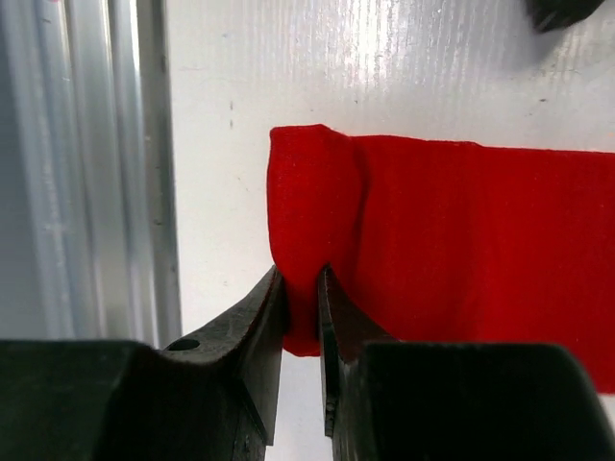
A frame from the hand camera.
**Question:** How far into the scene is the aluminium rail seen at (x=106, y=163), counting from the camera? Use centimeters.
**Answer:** It's roughly 19.7 cm from the lens.

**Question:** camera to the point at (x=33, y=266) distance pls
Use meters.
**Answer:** The depth is 0.234 m.

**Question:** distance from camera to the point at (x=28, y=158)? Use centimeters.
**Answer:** Looks like 21.5 cm.

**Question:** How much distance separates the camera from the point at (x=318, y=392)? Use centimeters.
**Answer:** It's roughly 18.1 cm from the lens.

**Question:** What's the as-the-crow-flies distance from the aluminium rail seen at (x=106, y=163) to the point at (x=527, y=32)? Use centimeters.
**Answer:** 19.7 cm

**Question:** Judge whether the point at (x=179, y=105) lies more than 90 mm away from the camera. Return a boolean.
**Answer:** true

